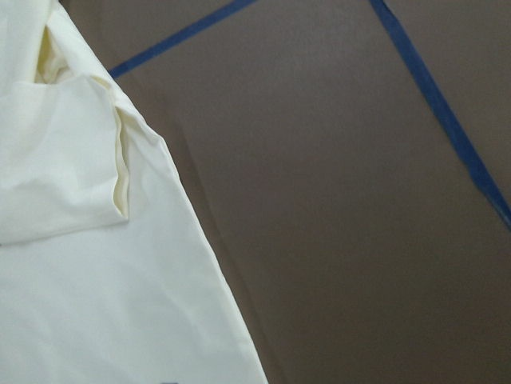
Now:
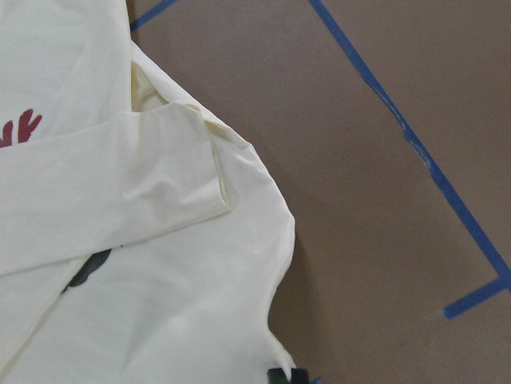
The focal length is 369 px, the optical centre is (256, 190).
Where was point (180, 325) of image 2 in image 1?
out of view
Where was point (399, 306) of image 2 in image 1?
out of view
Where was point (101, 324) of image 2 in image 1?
out of view
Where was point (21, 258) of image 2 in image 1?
out of view
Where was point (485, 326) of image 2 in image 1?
out of view
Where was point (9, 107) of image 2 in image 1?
out of view
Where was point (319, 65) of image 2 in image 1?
[400, 144]
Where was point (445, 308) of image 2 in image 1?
out of view
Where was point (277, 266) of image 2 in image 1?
out of view
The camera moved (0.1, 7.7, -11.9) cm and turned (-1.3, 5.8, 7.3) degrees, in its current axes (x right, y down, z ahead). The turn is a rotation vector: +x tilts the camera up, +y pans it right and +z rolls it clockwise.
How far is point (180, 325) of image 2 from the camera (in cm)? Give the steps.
Match in image 1: out of view, so can't triangulate
Depth ≈ 32.6 cm
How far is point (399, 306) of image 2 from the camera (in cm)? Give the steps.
Match in image 1: out of view, so can't triangulate
Depth ≈ 31.3 cm
